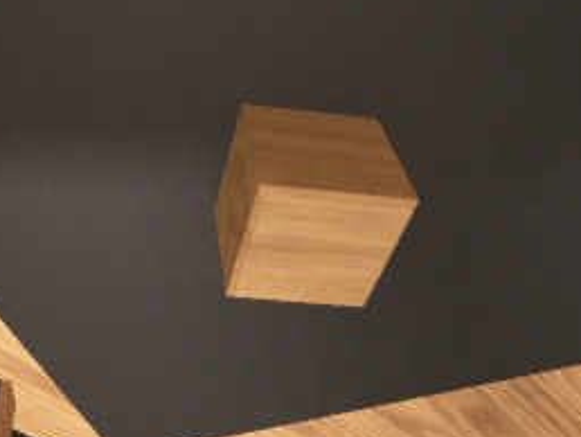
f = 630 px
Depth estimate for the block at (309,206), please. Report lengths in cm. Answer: 13.6 cm
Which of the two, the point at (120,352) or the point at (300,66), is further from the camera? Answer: The point at (120,352)
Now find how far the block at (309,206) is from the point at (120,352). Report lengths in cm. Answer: 11.0 cm
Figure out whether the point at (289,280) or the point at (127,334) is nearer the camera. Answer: The point at (289,280)
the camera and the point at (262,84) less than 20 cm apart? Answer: Yes
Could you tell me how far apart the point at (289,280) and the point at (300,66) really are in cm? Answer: 5.0 cm
